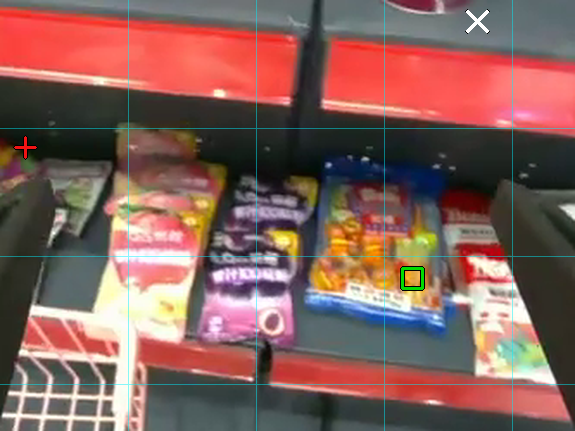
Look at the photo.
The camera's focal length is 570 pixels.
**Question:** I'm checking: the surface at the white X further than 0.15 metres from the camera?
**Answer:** Yes.

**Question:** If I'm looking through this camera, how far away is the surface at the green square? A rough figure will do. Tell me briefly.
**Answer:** I'd estimate 0.67 metres.

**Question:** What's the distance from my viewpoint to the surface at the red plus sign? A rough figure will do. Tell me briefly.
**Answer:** The camera is 0.80 metres from the surface at the red plus sign.

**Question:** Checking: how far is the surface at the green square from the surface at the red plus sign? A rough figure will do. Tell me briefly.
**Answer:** Best guess: 0.58 metres.

